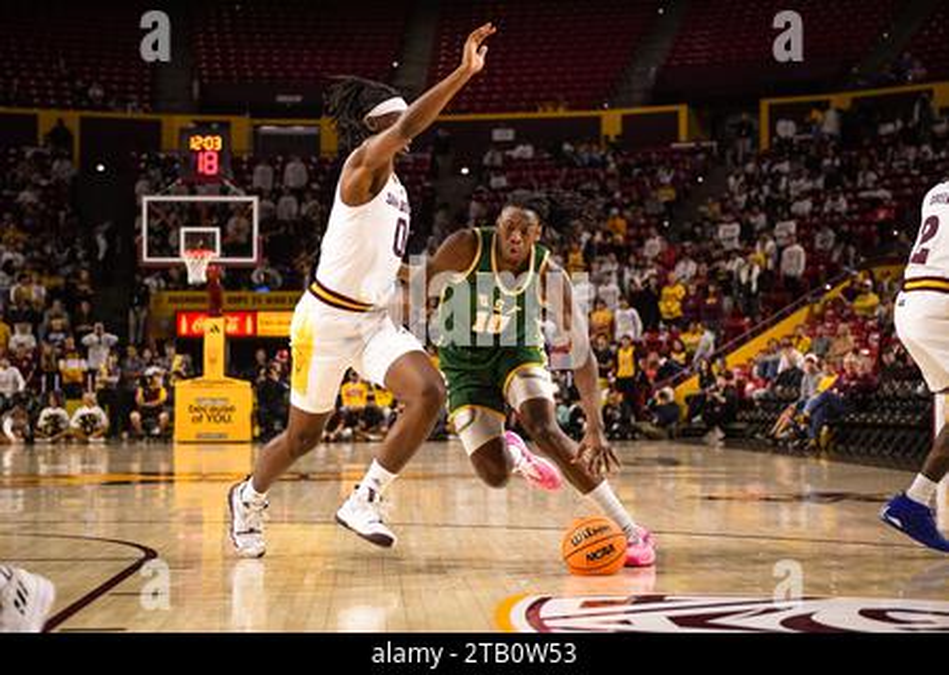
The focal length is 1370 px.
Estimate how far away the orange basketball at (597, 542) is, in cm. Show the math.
Opposite edges: (561, 545), (626, 545)
Physical span: about 26.9 cm
Span in the image = 626 - 561 = 65 px
Depth = focal length * physical span / span in the image = 1370 * 26.9 / 65 = 567.0 cm
